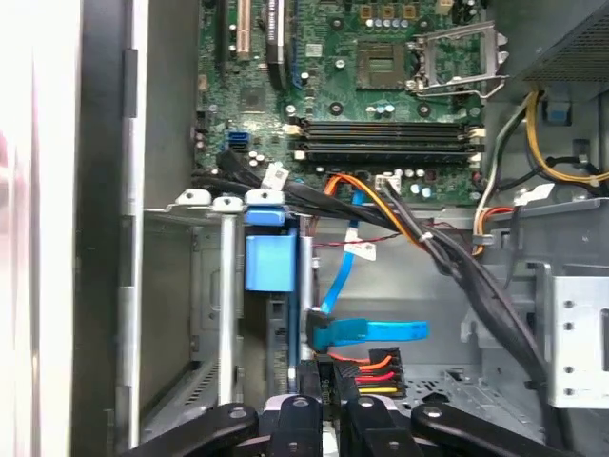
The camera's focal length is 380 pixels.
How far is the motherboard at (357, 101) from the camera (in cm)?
32.8
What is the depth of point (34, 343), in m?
0.34
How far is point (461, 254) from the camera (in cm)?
25.5
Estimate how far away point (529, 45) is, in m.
0.27
